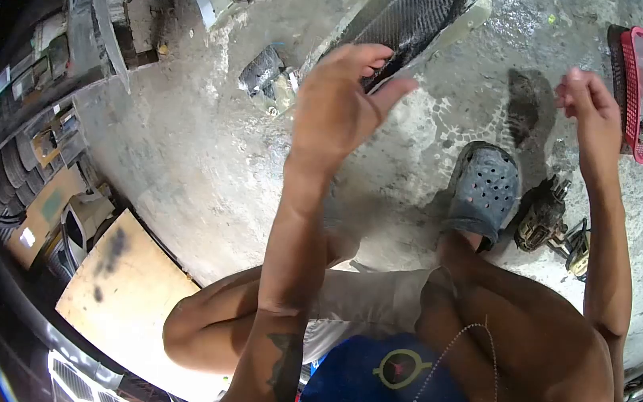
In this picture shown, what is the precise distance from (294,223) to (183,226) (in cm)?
116.4

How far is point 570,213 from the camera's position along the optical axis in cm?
28.6

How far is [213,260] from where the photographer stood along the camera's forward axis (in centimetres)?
126.8

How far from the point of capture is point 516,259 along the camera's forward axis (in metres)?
0.417

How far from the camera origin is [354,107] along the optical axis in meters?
0.198

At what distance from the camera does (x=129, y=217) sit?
1.394m

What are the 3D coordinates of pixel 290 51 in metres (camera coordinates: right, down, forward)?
(-0.061, -0.266, 0.374)

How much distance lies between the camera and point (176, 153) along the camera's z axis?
2.485ft

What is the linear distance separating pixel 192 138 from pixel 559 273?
1082 mm

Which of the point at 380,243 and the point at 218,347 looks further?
the point at 380,243

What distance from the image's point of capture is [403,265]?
0.595m

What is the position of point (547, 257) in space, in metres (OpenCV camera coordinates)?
(0.515, 0.119, 0.369)

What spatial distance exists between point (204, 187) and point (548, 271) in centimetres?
106.5

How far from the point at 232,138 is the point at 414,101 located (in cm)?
43.6

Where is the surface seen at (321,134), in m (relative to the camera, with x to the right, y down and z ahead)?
(-0.001, -0.056, 0.203)

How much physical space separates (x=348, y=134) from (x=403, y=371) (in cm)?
23.0

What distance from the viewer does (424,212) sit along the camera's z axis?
47.5 centimetres

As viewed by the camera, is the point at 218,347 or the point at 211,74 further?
the point at 211,74

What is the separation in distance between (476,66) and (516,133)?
0.123m

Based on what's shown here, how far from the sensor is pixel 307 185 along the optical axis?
8.96 inches
